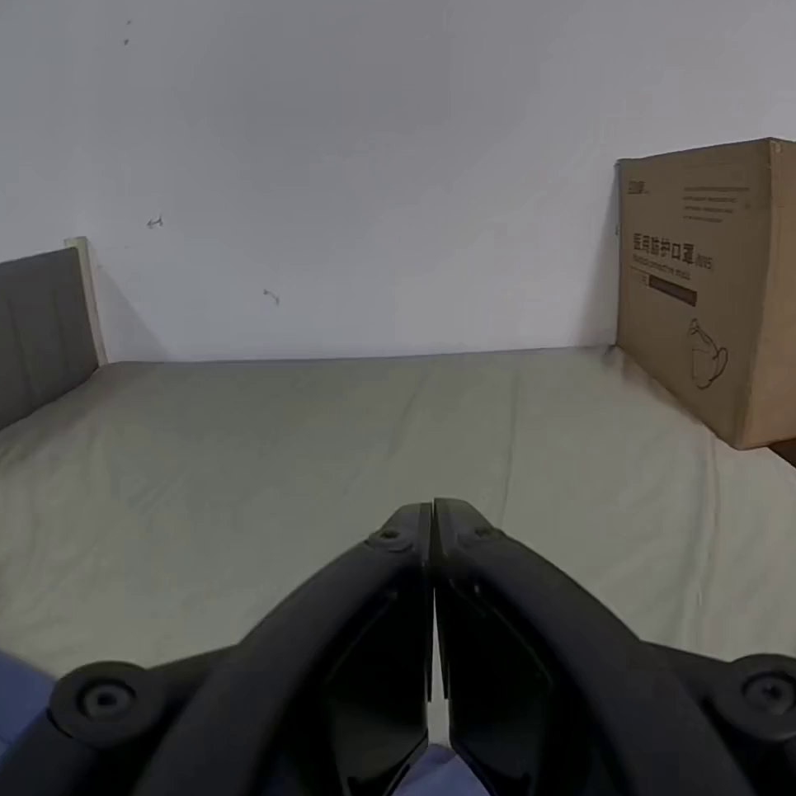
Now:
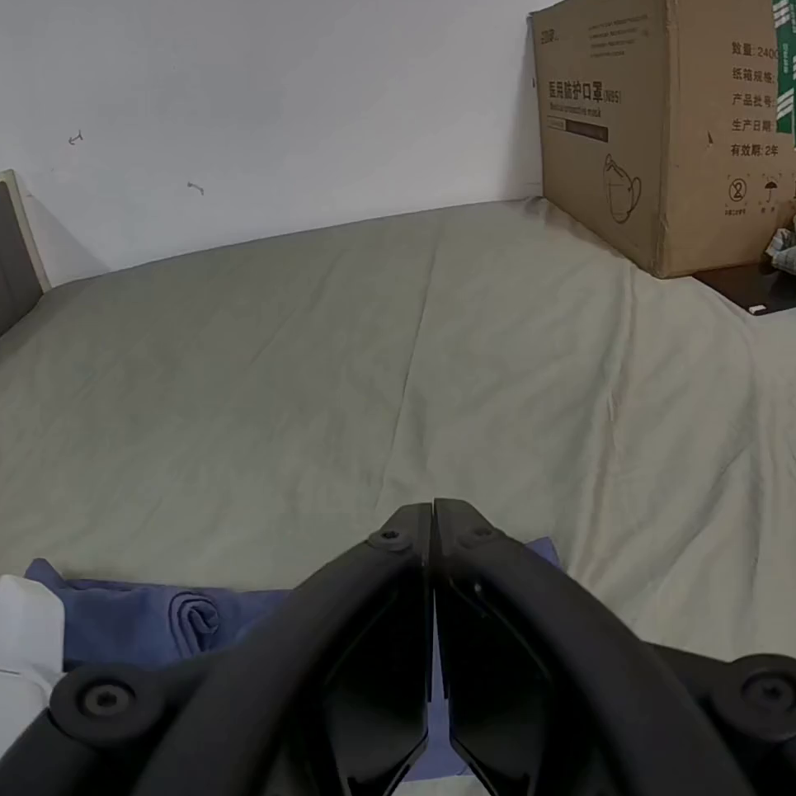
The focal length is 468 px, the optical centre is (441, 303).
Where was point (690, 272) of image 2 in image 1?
[767, 443]
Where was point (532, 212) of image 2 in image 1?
[608, 363]
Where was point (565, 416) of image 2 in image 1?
[655, 605]
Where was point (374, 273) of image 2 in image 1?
[454, 422]
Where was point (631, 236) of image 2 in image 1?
[711, 404]
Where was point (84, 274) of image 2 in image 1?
[145, 357]
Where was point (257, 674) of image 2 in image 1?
on the gripper
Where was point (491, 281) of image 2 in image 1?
[574, 446]
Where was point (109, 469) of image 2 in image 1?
[174, 603]
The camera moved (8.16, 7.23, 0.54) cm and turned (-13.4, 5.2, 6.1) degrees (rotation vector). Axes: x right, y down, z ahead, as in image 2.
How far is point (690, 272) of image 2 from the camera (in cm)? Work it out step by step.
In image 1: (767, 443)
Lens distortion: too large to triangulate
Depth by eye ~ 72.4 cm
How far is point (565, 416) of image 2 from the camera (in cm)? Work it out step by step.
In image 1: (655, 605)
Lens distortion: too large to triangulate
Depth by eye ~ 45.3 cm
